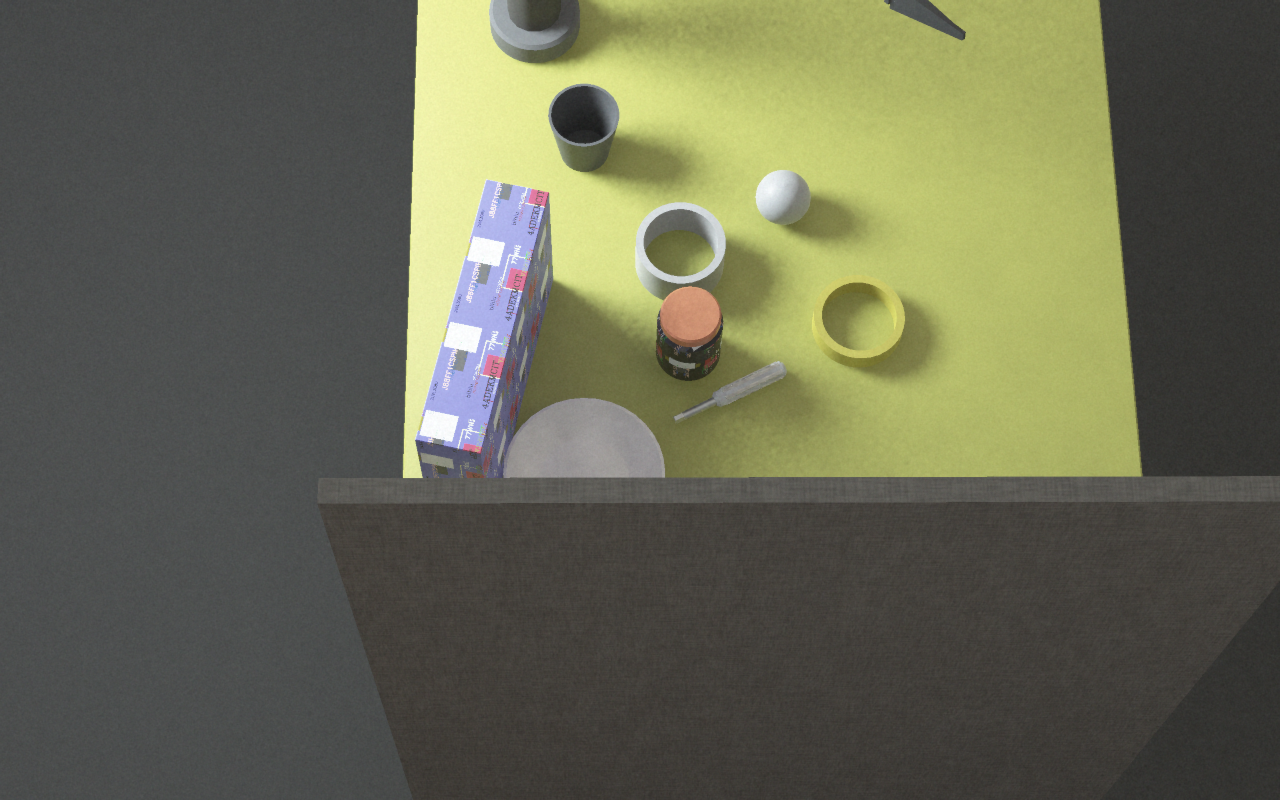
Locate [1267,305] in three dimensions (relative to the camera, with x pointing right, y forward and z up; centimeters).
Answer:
(91.1, 355.1, 13.7)

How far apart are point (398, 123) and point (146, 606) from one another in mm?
817

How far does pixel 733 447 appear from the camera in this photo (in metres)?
2.452

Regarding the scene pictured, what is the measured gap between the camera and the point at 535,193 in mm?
2338

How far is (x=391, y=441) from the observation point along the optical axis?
345.5 centimetres

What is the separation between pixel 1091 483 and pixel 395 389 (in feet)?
5.931

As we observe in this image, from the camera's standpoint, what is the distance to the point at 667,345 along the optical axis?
7.913 feet

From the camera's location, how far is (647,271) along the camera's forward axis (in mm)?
2476

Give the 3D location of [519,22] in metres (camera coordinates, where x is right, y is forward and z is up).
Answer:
(-0.127, 2.582, 0.398)

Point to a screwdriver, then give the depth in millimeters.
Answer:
(737,389), 2458 millimeters

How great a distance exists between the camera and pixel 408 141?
363.6 cm

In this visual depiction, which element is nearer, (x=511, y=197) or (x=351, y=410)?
(x=511, y=197)

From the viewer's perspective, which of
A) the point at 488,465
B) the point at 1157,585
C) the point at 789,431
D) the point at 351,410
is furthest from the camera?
the point at 351,410

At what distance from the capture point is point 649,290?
251.2 centimetres

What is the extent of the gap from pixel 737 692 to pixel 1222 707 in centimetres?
125.8

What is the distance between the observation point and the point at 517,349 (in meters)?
2.346

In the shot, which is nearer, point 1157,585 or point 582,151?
point 1157,585

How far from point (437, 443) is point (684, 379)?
1.086 ft
